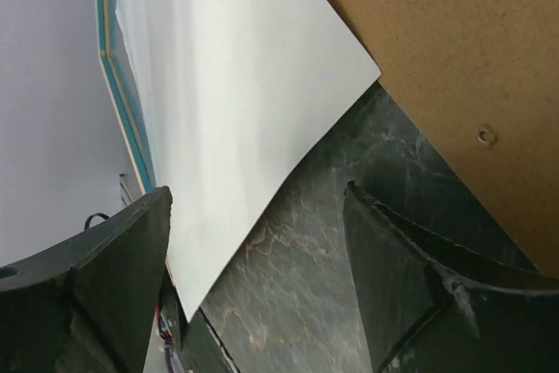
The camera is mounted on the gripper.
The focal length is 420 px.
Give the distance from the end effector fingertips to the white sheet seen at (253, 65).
6.6 centimeters
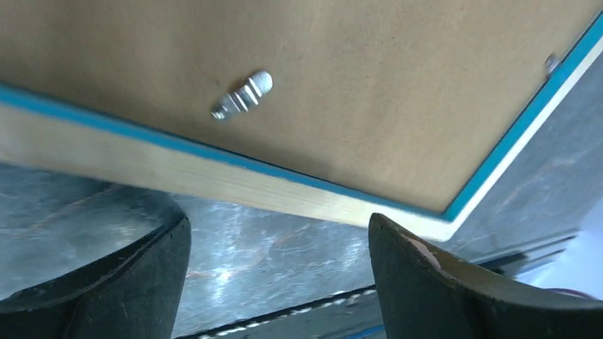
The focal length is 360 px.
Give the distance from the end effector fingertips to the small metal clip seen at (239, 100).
5.2 centimeters
